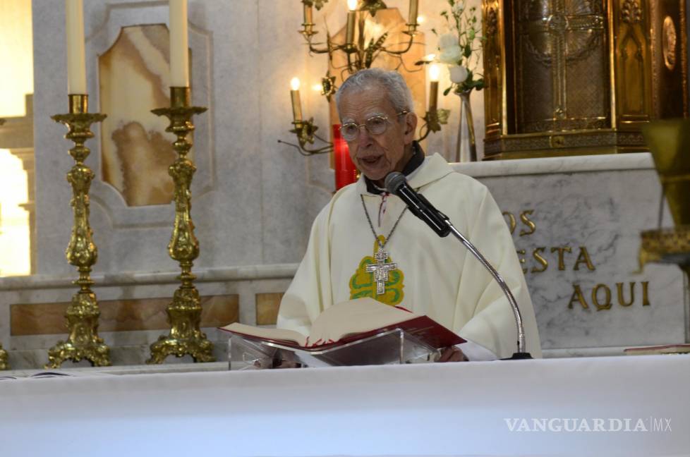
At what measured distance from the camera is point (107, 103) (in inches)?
393

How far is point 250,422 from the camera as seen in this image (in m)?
2.97

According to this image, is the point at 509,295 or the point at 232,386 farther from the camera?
the point at 509,295

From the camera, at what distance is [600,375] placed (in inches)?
111

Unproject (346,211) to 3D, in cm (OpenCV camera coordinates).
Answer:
(0, -6, 636)

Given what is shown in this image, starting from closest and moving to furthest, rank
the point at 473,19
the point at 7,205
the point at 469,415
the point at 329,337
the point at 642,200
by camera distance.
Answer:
the point at 469,415
the point at 329,337
the point at 642,200
the point at 473,19
the point at 7,205

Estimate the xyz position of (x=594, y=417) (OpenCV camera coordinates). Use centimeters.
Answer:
(37, 28, 279)

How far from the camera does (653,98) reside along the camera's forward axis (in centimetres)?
844

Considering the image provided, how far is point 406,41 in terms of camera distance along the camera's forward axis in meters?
9.50

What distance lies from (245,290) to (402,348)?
219 inches

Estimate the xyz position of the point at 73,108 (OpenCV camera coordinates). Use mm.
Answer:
(-1150, -506, 7907)

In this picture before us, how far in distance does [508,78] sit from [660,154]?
23.3 feet

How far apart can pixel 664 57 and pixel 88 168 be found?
267 centimetres

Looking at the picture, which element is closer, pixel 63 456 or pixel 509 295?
pixel 63 456

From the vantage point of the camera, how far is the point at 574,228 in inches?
296

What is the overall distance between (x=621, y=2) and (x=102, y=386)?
5670mm

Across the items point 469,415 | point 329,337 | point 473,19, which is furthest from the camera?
point 473,19

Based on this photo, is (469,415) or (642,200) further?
(642,200)

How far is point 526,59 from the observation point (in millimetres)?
8598

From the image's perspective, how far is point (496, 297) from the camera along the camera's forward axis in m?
5.25

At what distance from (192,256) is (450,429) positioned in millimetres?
5274

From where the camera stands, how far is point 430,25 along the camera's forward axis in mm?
9605

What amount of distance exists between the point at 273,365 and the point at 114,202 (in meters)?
5.80
